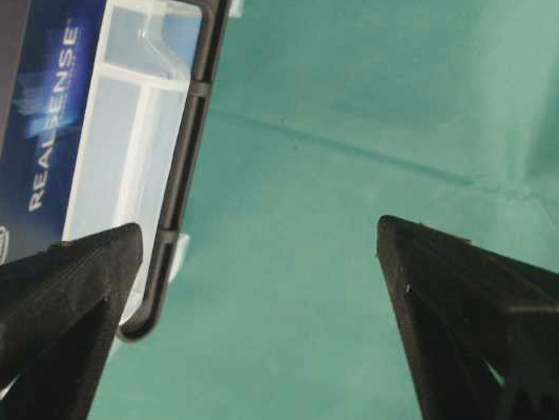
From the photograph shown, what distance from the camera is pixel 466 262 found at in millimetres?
112

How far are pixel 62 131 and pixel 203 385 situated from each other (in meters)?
0.181

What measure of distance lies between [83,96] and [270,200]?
0.377 feet

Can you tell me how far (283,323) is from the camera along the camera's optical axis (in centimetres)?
39.1

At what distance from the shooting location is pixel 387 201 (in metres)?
0.367

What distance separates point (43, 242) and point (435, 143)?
0.202m

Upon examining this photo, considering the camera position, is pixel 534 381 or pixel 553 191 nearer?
pixel 534 381

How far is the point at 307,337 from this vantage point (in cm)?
39.1

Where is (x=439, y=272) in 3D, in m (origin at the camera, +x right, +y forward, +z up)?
(0.027, 0.116, -0.010)

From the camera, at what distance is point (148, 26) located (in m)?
0.195

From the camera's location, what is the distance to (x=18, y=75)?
24.6cm

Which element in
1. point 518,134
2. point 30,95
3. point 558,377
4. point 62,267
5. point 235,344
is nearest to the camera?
point 558,377

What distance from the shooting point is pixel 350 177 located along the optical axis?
36.6 cm

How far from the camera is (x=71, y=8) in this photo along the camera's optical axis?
0.271 meters

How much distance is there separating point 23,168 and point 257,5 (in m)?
0.148

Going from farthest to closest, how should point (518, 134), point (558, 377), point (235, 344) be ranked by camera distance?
point (235, 344), point (518, 134), point (558, 377)

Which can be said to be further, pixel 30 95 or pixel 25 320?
pixel 30 95

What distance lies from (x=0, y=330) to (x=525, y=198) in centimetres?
32.0

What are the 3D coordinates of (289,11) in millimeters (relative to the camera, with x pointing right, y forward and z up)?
(5, 348, 101)

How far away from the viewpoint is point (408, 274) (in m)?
0.135

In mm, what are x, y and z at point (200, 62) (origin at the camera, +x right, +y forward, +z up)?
(-30, 254, 55)

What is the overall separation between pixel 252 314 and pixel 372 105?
135mm

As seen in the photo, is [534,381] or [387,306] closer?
[534,381]
